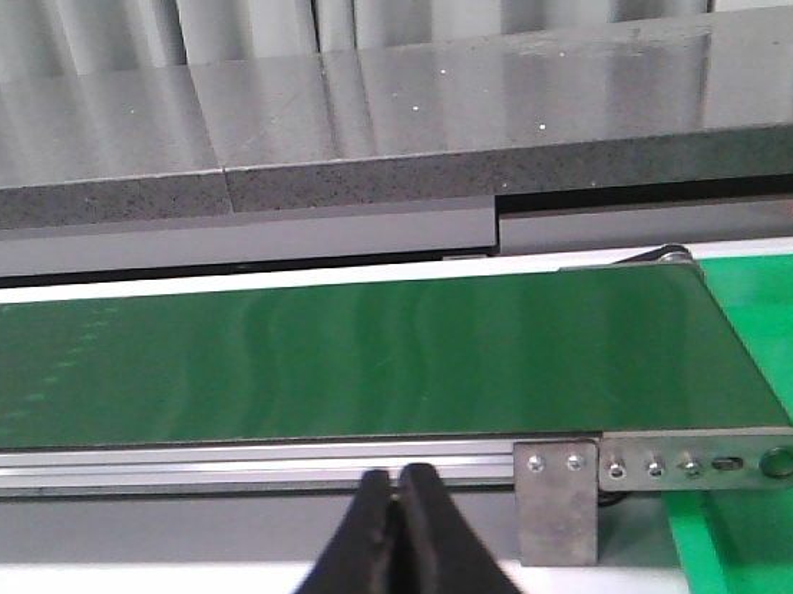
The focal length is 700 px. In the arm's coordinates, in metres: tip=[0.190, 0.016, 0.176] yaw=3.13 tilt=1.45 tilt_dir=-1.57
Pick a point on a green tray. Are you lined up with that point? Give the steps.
Green tray: pixel (767, 558)
Spot straight below the gripper: below the image
Offset right in the image ~ 0.141 m
Offset up in the image ~ 0.135 m
Image right, in the arm's axes = (cos(yaw), sin(yaw)) = (cos(3.13), sin(3.13)) = (-1.000, 0.012)
Image up, in the arm's axes = (-sin(yaw), cos(yaw)) = (-0.012, -1.000)
Move = offset right * image right + offset up * image up = 0.141 * (-1.000, 0.012) + 0.135 * (-0.012, -1.000) = (-0.143, -0.133) m
New position = tip + move = (0.190, 0.016) + (-0.143, -0.133) = (0.047, -0.117) m
Length of the move = sqrt((-0.143)**2 + (-0.133)**2) = 0.195 m
Lined up (within 0.02 m)? 0.195 >= 0.02, so no
